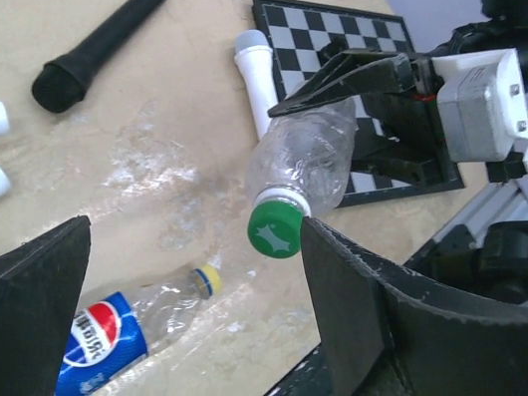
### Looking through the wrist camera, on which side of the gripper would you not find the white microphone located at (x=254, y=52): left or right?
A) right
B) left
B

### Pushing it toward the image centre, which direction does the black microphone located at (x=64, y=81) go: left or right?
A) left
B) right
B

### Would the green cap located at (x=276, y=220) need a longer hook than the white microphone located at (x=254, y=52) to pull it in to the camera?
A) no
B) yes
A

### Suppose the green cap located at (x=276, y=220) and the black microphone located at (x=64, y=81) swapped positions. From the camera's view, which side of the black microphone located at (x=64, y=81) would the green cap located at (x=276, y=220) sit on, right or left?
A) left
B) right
A

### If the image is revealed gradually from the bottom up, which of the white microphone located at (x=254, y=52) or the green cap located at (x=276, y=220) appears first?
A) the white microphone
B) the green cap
B

